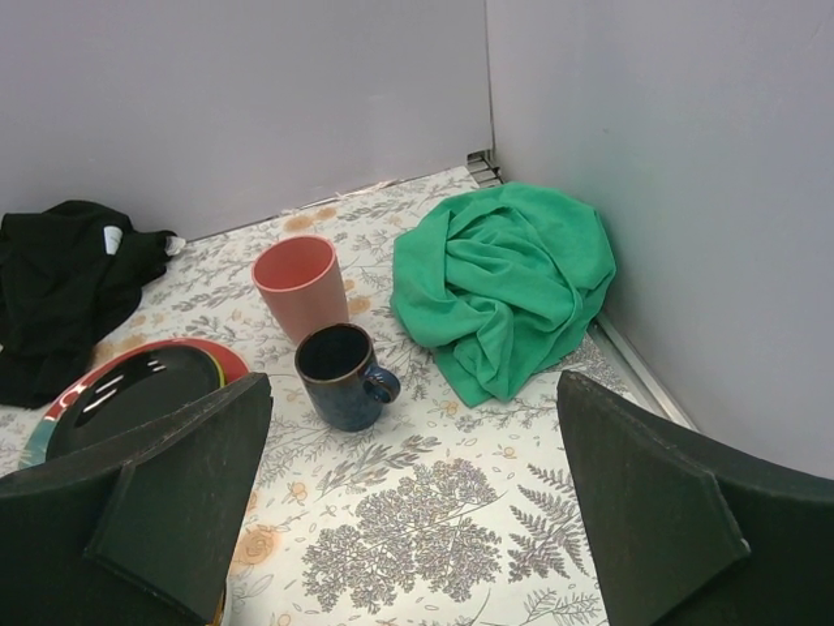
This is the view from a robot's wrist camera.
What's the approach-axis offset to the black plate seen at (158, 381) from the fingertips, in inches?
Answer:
That'd be 6.7 in.
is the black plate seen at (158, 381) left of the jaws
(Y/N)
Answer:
Y.
